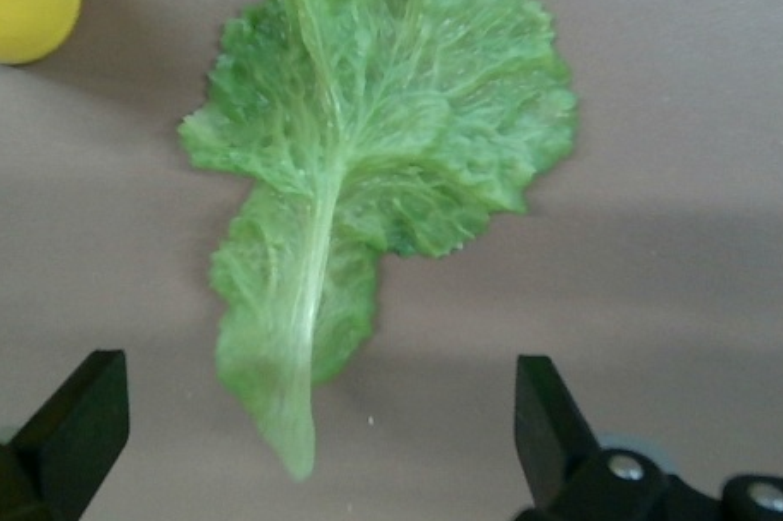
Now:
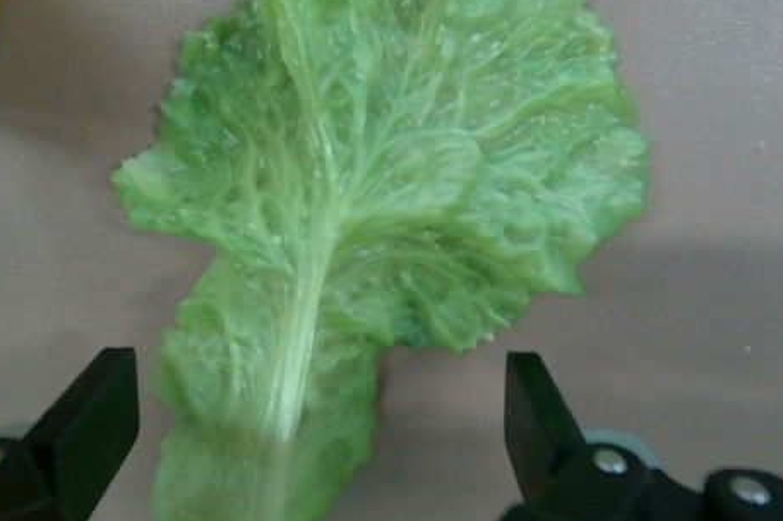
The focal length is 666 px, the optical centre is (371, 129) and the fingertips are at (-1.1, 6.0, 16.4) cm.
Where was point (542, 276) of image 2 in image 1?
[495, 197]
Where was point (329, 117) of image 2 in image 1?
[338, 83]
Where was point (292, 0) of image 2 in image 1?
out of view
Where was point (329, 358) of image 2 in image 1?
[340, 259]
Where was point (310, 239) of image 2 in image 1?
[326, 172]
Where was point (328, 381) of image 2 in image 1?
[339, 276]
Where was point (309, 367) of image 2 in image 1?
[326, 265]
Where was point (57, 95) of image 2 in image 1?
[129, 67]
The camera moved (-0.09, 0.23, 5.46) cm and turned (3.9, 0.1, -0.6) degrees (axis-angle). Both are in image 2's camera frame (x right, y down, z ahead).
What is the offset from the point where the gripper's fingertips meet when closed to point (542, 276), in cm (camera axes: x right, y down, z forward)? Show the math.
In image 1: (495, 197)
Lens distortion: small
Corrected for the turn = (495, 197) rotated by (-3.9, -0.1, 0.6) degrees = (494, 244)
Parallax in x = 494 - 542 = -48 px
Pixels from centre = 494 - 371 = 123 px
Depth = (focal length · move right - pixels from centre · move ahead) / parallax = (666 · (-0.09) - 123 · 5.46) / (-48) = (-59.94 - 671.58) / (-48) = -731.52 / (-48) = 15.2 cm
Right of the camera = (x - centre x) · depth / focal length = (542 - 371) · 15.2 / 666 = 3.9 cm
Down from the camera = (y - centre y) · depth / focal length = (276 - 129) · 15.2 / 666 = 3.4 cm
Offset = (right, down, depth) - fingertips = (3.9, 3.4, 15.2) - (-1.1, 6.0, 16.4) = (5.0, -2.6, -1.2) cm
Between the fingers? no
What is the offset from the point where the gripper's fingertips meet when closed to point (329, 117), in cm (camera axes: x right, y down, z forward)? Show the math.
In image 1: (338, 83)
Lens distortion: small
Corrected for the turn = (338, 83) rotated by (-3.9, -0.1, 0.6) degrees = (337, 128)
Parallax in y = 128 - 117 = 11 px
Pixels from centre = 128 - 129 = -1 px
Depth = (focal length · move down - pixels from centre · move ahead) / parallax = (666 · 0.23 - (-1) · 5.46) / 11 = (153.18 - (-5.46)) / 11 = 158.64 / 11 = 14.4 cm
Right of the camera = (x - centre x) · depth / focal length = (329 - 371) · 14.4 / 666 = -0.9 cm
Down from the camera = (y - centre y) · depth / focal length = (117 - 129) · 14.4 / 666 = -0.3 cm
Offset = (right, down, depth) - fingertips = (-0.9, -0.3, 14.4) - (-1.1, 6.0, 16.4) = (0.2, -6.3, -2.0) cm
Between the fingers? no
